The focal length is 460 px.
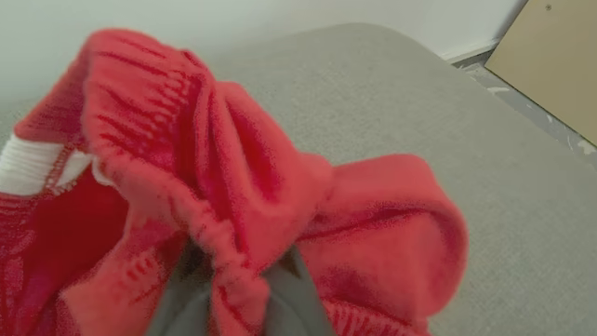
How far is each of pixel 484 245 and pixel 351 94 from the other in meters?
0.18

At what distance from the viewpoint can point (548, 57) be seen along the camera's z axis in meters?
1.21

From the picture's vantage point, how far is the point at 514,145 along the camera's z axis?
1.568 ft

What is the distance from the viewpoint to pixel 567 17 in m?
1.16

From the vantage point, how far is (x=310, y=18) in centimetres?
75.9

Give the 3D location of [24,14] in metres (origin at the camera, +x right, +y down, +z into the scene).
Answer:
(-0.277, -0.157, 0.434)

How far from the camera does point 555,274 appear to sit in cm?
36.0

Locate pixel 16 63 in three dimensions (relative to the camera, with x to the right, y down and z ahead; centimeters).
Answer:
(-30.3, -11.4, 45.7)

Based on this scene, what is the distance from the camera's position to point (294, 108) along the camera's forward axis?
39.1 centimetres

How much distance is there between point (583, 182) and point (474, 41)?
2.806ft

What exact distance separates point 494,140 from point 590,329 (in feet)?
0.64

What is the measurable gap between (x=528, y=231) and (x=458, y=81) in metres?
0.22

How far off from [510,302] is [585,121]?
1.07 metres

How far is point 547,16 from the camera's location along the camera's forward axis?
118.7cm

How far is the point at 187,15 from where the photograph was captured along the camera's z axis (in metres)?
0.58

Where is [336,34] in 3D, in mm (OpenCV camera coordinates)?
(41, -150, 537)

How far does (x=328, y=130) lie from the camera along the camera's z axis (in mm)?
381

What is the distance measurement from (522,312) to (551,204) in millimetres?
142
